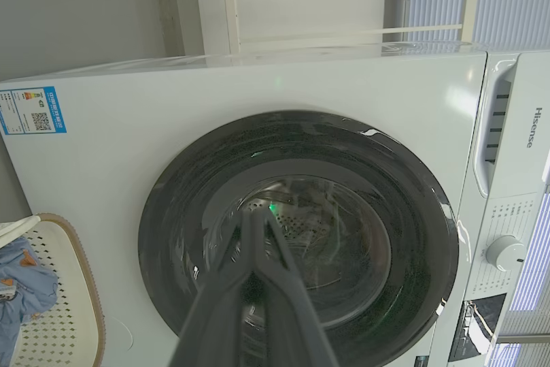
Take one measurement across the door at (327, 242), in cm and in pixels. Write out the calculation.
Actual span ≈ 42.4 cm
Edges: (148, 196), (448, 273)
Span in the image = sqrt((448 - 148)^2 + (273 - 196)^2) = 310 px
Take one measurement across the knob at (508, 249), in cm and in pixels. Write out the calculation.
Actual span ≈ 5.1 cm
Edges: (496, 267), (517, 238)
Span in the image = sqrt((517 - 496)^2 + (267 - 238)^2) = 36 px
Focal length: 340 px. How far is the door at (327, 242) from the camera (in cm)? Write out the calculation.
Depth = focal length * actual span / span in the image = 340 * 42.4 / 310 = 46.5 cm
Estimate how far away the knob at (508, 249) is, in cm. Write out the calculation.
Depth = focal length * actual span / span in the image = 340 * 5.1 / 36 = 48.2 cm
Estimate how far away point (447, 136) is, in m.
0.42
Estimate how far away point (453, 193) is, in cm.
45.5
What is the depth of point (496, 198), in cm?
45.7
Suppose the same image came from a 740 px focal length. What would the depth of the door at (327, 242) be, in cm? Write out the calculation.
Depth = focal length * actual span / span in the image = 740 * 42.4 / 310 = 101.2 cm
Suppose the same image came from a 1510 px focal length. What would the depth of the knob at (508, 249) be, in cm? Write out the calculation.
Depth = focal length * actual span / span in the image = 1510 * 5.1 / 36 = 213.9 cm
